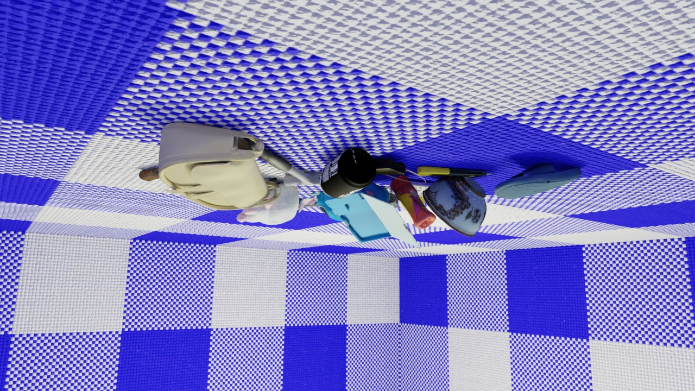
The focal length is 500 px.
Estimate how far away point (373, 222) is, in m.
1.150
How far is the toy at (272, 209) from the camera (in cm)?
126.8
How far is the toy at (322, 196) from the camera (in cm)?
124.3
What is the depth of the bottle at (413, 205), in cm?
116.3
